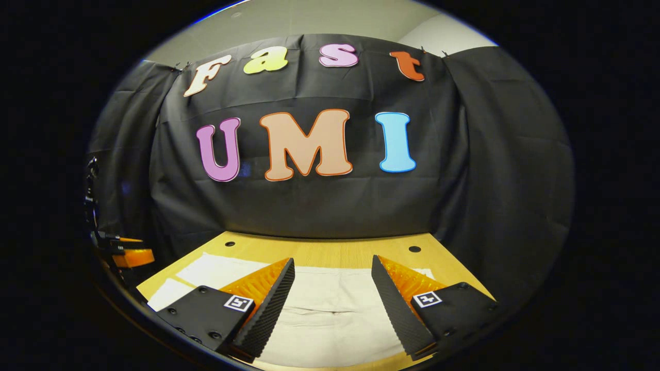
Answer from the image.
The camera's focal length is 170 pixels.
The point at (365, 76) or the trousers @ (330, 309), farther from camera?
The point at (365, 76) is deeper.
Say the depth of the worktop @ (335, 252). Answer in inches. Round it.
24 inches.
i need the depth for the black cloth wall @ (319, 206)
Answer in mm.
Somewhere near 696 millimeters.
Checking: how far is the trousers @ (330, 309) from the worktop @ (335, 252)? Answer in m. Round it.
I'd say 0.32 meters.
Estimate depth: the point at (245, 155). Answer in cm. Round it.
65 centimeters or so.
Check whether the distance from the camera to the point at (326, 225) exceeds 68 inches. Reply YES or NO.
NO
